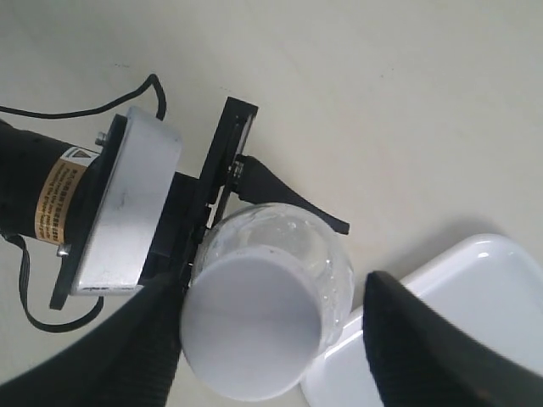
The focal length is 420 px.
### Can you tell how far the spot at pixel (x=482, y=35) is from the camera? No need to be exact. Tell me briefly.
Roughly 0.40 meters.

### I'm trying to tell which is farther from the camera, the spot at pixel (x=327, y=27) or the bottle cap at (x=254, y=326). Answer in a sentence.
That would be the spot at pixel (x=327, y=27).

### I want to know how far the spot at pixel (x=168, y=255) is from the camera. No need to be exact. Answer in a sentence.
Its depth is about 0.21 meters.

### Estimate the camera's range to the spot at pixel (x=473, y=123). No need to be exact. Tell me briefly.
0.37 meters or so.

